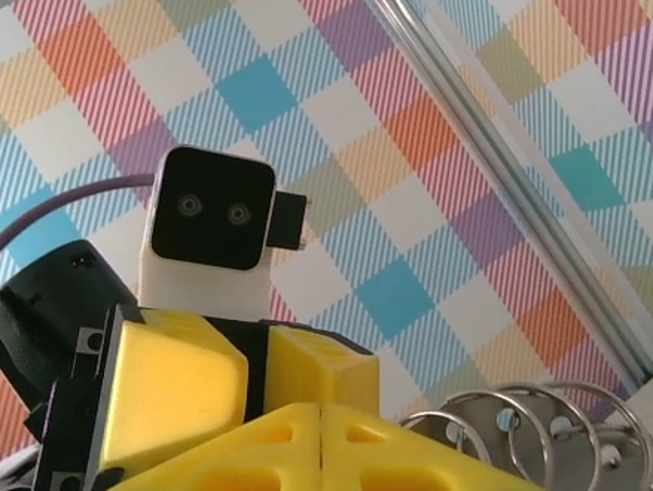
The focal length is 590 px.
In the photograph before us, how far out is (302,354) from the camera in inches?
6.11

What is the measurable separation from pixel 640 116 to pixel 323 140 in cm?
40.3

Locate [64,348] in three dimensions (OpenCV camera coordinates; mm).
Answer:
(-114, 45, 252)

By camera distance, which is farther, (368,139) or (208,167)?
(368,139)

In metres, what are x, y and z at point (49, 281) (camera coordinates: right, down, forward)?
(-0.122, 0.016, 0.255)

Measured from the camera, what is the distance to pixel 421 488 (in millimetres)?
73

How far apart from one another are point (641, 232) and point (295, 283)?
445mm

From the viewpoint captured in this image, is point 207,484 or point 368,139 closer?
point 207,484

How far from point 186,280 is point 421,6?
0.74 meters

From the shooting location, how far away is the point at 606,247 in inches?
31.58

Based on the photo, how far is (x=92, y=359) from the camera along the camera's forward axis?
202 mm

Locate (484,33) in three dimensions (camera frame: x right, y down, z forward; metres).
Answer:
(0.204, -0.274, 0.746)

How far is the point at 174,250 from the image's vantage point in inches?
8.15

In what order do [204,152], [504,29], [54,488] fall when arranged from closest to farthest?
[54,488] → [204,152] → [504,29]

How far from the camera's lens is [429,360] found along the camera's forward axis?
84.3 centimetres

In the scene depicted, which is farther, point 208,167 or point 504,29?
point 504,29

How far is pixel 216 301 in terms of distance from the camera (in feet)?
0.70

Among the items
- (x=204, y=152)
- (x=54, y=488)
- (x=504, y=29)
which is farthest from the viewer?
(x=504, y=29)

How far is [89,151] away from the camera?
30.57 inches

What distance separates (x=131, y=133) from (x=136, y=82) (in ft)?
0.24

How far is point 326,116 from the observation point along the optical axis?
0.84 m

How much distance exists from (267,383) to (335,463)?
0.377 feet

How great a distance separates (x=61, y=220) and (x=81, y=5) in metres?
0.30
